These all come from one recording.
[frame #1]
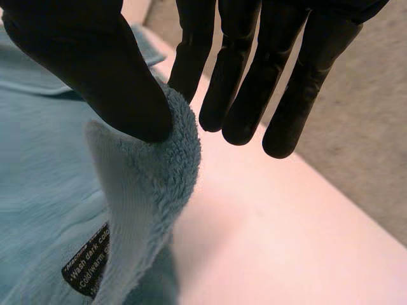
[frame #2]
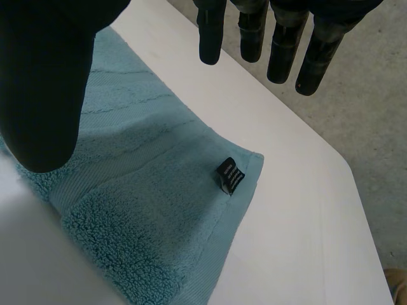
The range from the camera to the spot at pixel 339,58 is 58 cm.
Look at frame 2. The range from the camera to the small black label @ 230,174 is 24 cm.
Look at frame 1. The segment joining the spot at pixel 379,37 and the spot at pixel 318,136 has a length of 25 cm.
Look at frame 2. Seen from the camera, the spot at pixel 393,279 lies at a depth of 49 cm.
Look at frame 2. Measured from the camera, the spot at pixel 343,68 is 59 cm away.
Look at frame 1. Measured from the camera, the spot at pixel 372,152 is 59 cm away.
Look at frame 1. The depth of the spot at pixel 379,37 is 54 cm.
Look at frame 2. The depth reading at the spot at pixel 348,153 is 66 cm.
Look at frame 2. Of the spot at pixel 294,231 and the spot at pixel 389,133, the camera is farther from the spot at pixel 389,133.
